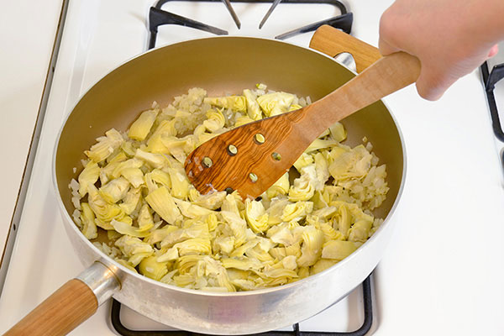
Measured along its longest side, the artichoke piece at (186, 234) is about 0.038 m.
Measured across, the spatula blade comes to 0.058 m.
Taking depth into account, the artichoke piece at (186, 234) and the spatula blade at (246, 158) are 0.086 m apart.
